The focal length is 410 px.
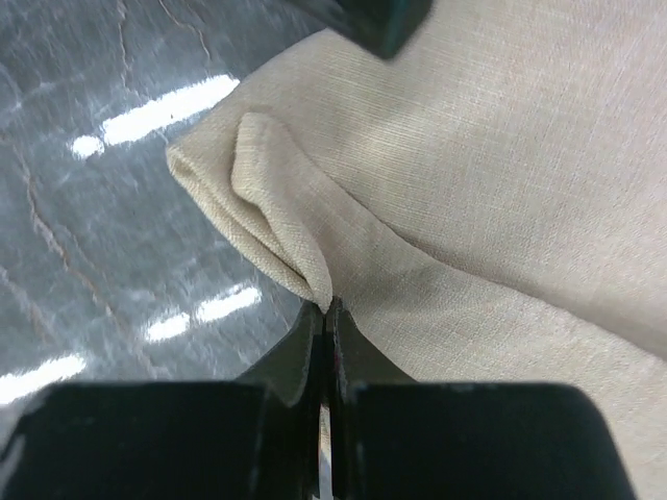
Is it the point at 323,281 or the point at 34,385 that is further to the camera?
the point at 34,385

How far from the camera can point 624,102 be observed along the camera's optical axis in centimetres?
13.8

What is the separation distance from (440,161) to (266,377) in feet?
0.320

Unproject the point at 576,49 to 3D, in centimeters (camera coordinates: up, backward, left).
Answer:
(6.7, -13.4, -8.1)

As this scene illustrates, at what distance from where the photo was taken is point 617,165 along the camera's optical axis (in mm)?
145

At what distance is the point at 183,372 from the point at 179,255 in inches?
1.91

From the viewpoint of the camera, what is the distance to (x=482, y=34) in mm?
132

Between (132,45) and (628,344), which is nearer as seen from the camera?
(132,45)

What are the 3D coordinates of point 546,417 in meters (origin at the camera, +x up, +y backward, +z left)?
(-0.013, -0.032, -0.017)

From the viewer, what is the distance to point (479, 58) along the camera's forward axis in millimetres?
134

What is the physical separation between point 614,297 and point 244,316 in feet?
0.475

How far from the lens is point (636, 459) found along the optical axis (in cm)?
17.3

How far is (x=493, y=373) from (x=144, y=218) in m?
0.144

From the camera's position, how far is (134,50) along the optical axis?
5.29 inches

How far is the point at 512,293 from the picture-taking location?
0.492 feet

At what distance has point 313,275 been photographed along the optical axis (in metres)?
0.133
